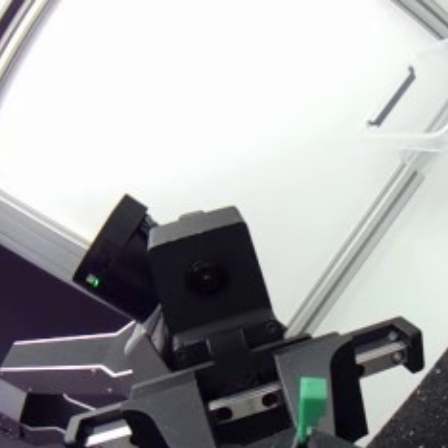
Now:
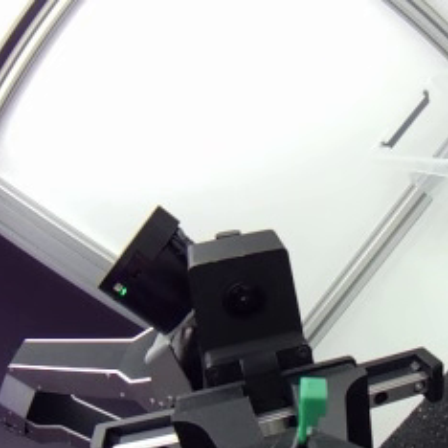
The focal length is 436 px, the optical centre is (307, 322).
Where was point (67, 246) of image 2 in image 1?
[58, 244]
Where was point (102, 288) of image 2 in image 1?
[75, 281]
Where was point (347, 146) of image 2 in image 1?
[335, 127]
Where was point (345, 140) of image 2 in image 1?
[332, 122]
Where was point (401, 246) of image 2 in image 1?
[394, 225]
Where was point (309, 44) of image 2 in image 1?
[290, 27]
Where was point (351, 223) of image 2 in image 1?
[343, 205]
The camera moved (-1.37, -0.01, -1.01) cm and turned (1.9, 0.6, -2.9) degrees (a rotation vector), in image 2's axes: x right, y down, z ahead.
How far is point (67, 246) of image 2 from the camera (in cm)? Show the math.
In image 1: (58, 244)
Lens distortion: too large to triangulate
Depth by eye ≈ 67.4 cm
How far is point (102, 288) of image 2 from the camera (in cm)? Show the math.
In image 1: (75, 281)
Lens distortion: too large to triangulate
Depth by eye ≈ 22.1 cm
